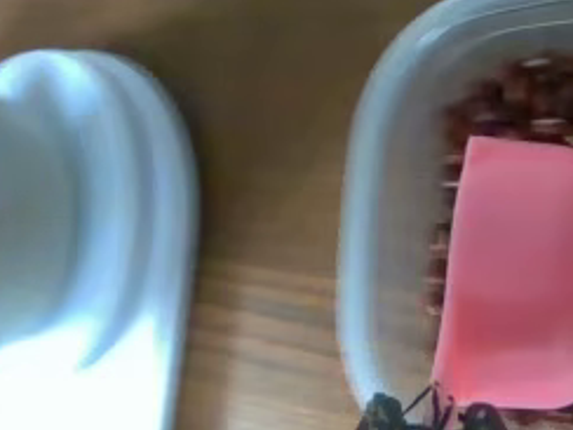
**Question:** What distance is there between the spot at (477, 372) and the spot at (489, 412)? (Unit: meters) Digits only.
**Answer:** 0.005

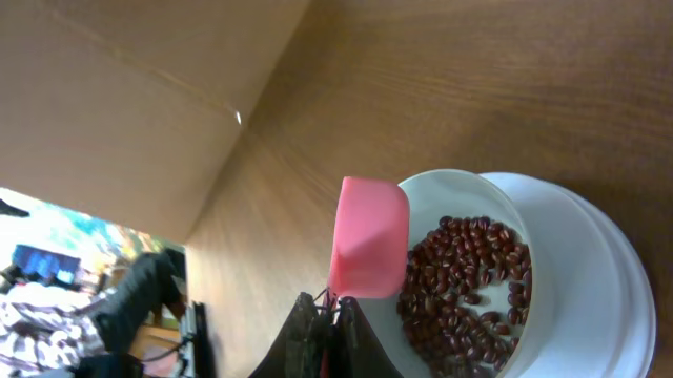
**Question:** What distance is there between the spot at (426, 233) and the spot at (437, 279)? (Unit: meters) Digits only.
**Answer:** 0.034

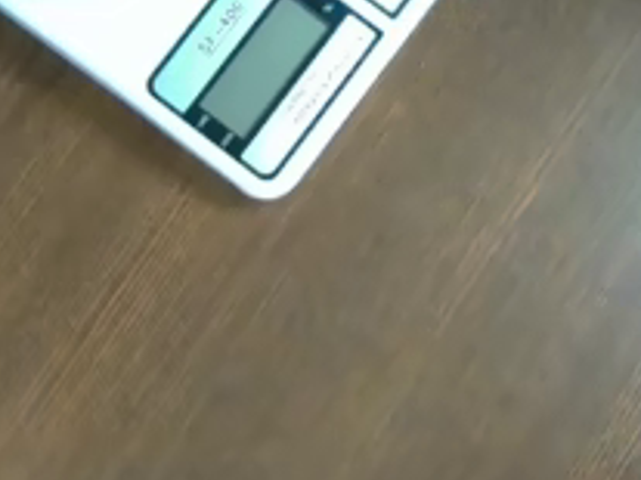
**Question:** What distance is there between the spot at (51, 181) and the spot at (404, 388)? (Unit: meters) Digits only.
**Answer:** 0.146

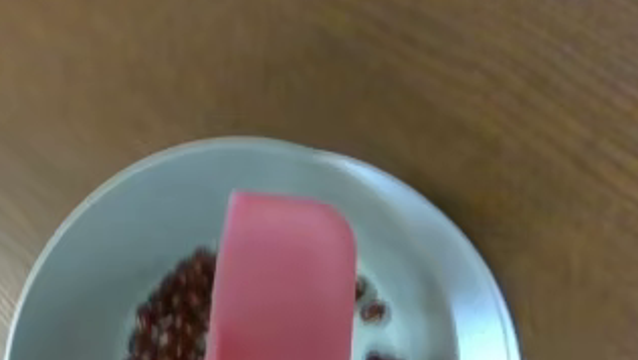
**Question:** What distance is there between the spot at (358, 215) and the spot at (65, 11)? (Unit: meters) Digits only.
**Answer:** 0.231

